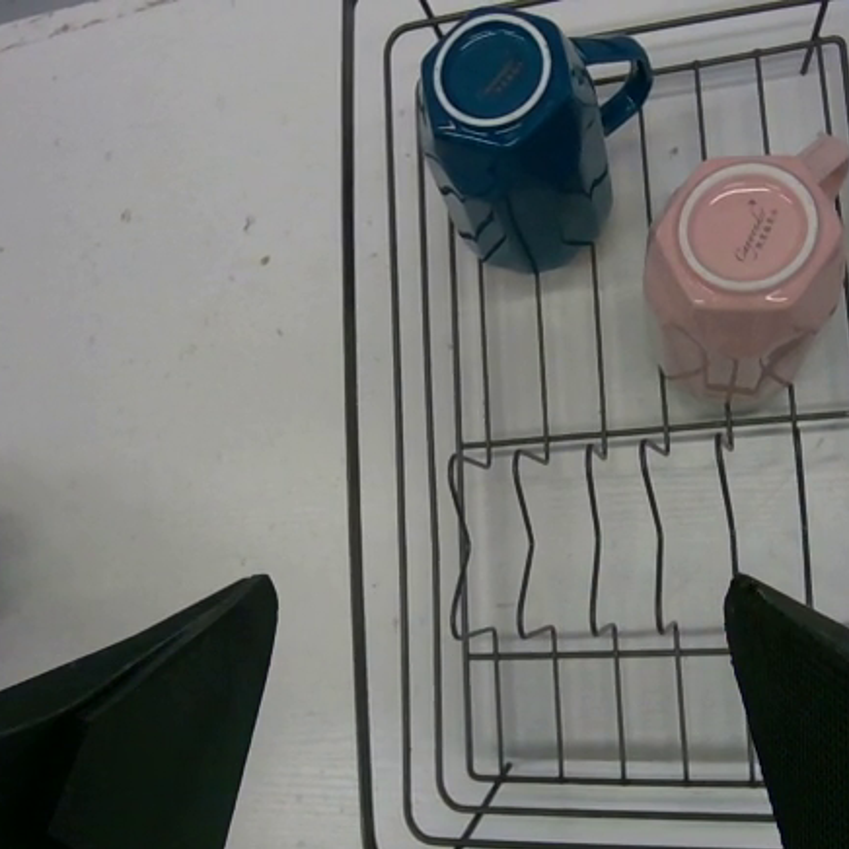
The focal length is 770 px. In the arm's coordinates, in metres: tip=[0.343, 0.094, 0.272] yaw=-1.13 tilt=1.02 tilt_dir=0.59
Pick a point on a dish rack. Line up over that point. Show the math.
Dish rack: at (555, 516)
Where the gripper would land: (616, 575)
Offset right in the picture ≈ -0.032 m
Offset up in the picture ≈ 0.031 m
Picture right, in the arm's axes = (cos(yaw), sin(yaw)) = (cos(-1.13), sin(-1.13)) = (0.427, -0.904)
Picture up, in the arm's axes = (-sin(yaw), cos(yaw)) = (0.904, 0.427)
Move = offset right × picture right + offset up × picture up = -0.032 × (0.427, -0.904) + 0.031 × (0.904, 0.427) = (0.014, 0.042) m
New position = tip + move = (0.343, 0.094) + (0.014, 0.042) = (0.357, 0.136) m
Length of the move = √(0.014² + 0.042²) = 0.044 m
Lined up before the move (within 0.02 m)? 0.044 ≥ 0.02, so no
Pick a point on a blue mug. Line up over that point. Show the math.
Blue mug: at (516, 127)
Where the gripper would land: (616, 575)
Offset right in the picture ≈ -0.022 m
Offset up in the picture ≈ 0.169 m
Picture right, in the arm's axes = (cos(yaw), sin(yaw)) = (cos(-1.13), sin(-1.13)) = (0.427, -0.904)
Picture up, in the arm's axes = (-sin(yaw), cos(yaw)) = (0.904, 0.427)
Move = offset right × picture right + offset up × picture up = -0.022 × (0.427, -0.904) + 0.169 × (0.904, 0.427) = (0.143, 0.092) m
New position = tip + move = (0.343, 0.094) + (0.143, 0.092) = (0.486, 0.186) m
Length of the move = √(0.143² + 0.092²) = 0.170 m
Lined up before the move (within 0.02 m)? 0.170 ≥ 0.02, so no
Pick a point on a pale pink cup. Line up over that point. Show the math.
Pale pink cup: at (746, 244)
Where the gripper would land: (616, 575)
Offset right in the picture ≈ 0.060 m
Offset up in the picture ≈ 0.115 m
Picture right, in the arm's axes = (cos(yaw), sin(yaw)) = (cos(-1.13), sin(-1.13)) = (0.427, -0.904)
Picture up, in the arm's axes = (-sin(yaw), cos(yaw)) = (0.904, 0.427)
Move = offset right × picture right + offset up × picture up = 0.060 × (0.427, -0.904) + 0.115 × (0.904, 0.427) = (0.130, -0.005) m
New position = tip + move = (0.343, 0.094) + (0.130, -0.005) = (0.473, 0.089) m
Length of the move = √(0.130² + (-0.005)²) = 0.130 m
Lined up before the move (within 0.02 m)? 0.130 ≥ 0.02, so no
